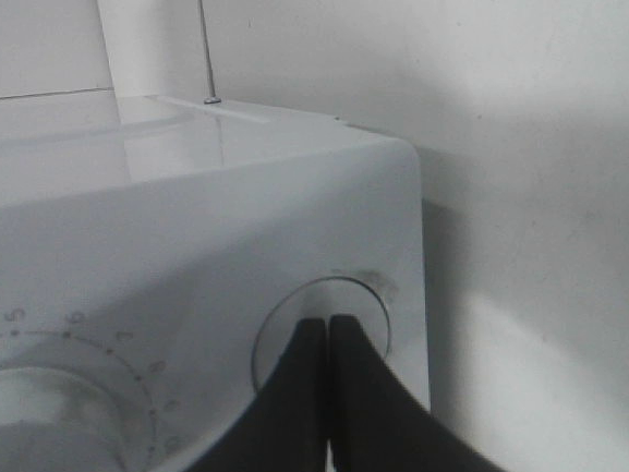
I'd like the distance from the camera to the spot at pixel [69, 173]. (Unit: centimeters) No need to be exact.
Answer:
11cm, roughly.
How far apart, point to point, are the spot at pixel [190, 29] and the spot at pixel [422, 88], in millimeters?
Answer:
About 264mm apart.
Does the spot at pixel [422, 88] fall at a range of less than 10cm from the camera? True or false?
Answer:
false
